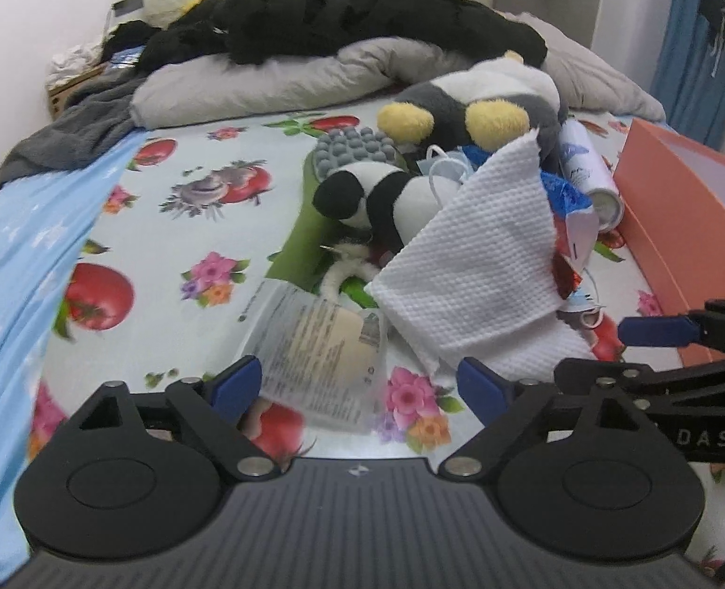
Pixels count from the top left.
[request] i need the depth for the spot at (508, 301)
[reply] ~18.9 centimetres
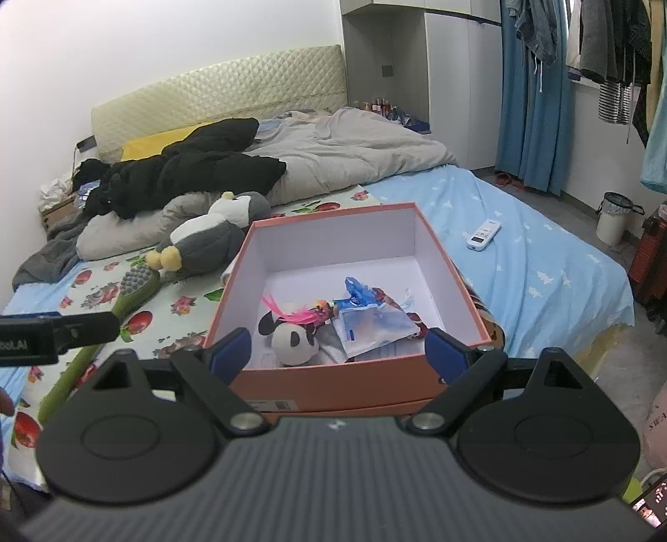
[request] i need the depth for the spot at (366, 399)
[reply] ~30.8 centimetres
